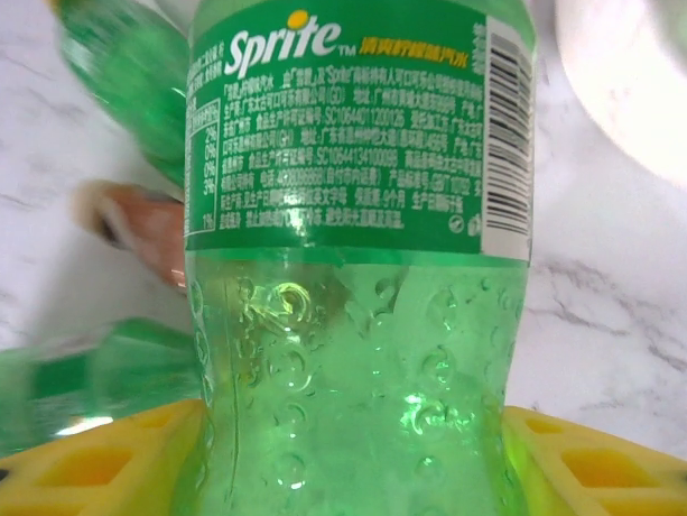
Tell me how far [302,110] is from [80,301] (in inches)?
10.05

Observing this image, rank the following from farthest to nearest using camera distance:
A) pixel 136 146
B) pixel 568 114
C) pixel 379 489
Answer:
pixel 136 146 > pixel 568 114 > pixel 379 489

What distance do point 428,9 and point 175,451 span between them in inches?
3.40

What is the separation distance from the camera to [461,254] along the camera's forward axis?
0.079m

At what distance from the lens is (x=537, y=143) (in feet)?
0.735

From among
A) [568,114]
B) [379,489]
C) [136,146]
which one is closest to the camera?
[379,489]

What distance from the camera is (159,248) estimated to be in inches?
8.20

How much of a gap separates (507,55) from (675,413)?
0.625 feet

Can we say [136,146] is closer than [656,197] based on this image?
No

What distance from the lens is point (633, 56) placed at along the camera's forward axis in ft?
0.537

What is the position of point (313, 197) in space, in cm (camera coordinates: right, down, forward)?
(-0.5, -1.0, 7.4)

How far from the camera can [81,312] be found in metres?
0.269

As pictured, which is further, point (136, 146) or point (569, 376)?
point (136, 146)

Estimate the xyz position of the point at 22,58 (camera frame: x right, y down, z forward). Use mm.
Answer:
(-229, -142, 313)

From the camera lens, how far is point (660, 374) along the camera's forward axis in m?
0.196

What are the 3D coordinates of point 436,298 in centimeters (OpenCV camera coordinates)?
(1.7, 0.7, 7.8)

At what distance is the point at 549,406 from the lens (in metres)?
0.204

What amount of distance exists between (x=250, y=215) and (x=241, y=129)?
1.6 cm

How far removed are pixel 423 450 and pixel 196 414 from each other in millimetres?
43

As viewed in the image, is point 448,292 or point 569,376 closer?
point 448,292

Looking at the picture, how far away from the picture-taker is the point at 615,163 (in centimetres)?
21.3

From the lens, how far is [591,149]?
0.712 ft

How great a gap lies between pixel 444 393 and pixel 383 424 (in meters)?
0.013
